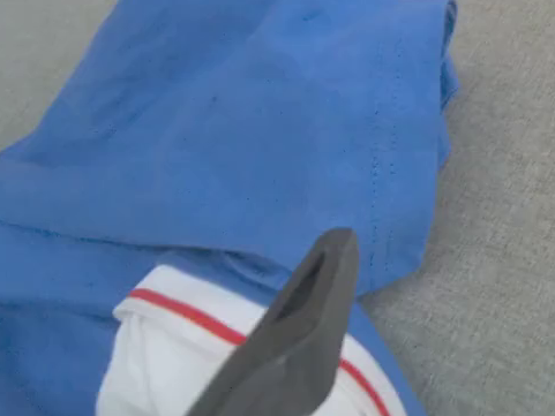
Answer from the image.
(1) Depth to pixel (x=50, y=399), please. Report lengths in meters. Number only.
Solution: 0.219
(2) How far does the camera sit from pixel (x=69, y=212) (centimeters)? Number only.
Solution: 23.6
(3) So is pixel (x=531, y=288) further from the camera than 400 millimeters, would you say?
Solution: No
